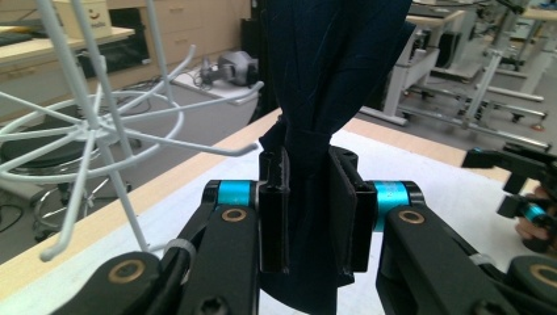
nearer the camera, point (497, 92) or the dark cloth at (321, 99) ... the dark cloth at (321, 99)
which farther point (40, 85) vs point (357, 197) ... point (40, 85)
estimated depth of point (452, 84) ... 8.9 feet
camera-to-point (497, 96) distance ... 8.3 feet
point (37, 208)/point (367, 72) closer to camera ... point (367, 72)
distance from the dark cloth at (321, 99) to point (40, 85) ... 6.3 feet
